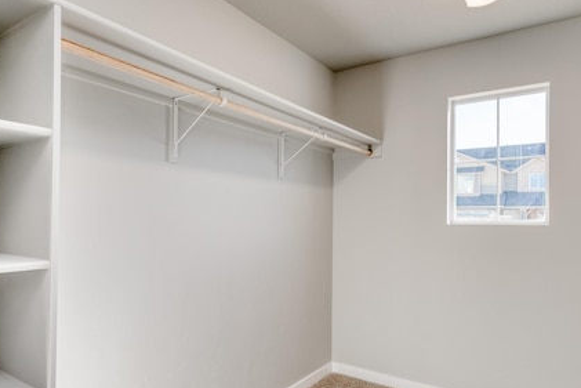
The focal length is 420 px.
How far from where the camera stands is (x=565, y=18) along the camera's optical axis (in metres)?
2.81

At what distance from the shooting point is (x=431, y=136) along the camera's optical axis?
127 inches

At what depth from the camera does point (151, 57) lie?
62.8 inches

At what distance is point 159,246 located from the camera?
1.97 metres

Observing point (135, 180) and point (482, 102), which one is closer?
point (135, 180)

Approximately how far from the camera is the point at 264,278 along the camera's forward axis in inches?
106

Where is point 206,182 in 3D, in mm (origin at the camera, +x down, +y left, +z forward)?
(-58, 466, 2254)

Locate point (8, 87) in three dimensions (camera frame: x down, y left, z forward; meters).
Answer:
(-0.33, 0.88, 1.24)

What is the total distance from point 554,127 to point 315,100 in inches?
63.1

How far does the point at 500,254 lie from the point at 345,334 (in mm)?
1329

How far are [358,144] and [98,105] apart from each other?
210 centimetres

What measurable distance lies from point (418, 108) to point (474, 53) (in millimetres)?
501

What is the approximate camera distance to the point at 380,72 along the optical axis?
11.3ft

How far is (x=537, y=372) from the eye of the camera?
2793 millimetres

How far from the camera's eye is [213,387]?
2.27m

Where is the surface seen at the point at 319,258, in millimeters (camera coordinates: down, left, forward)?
(525, -222, 3352)

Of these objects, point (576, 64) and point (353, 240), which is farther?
point (353, 240)

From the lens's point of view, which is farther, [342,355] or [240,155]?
[342,355]

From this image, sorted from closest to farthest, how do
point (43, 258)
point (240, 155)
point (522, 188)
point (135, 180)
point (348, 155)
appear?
point (43, 258)
point (135, 180)
point (240, 155)
point (522, 188)
point (348, 155)

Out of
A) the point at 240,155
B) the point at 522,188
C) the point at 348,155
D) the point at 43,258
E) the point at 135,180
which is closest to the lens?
the point at 43,258

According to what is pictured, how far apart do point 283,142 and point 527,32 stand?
1742mm

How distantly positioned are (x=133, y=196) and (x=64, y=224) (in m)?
0.35

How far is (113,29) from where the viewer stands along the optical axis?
1300mm
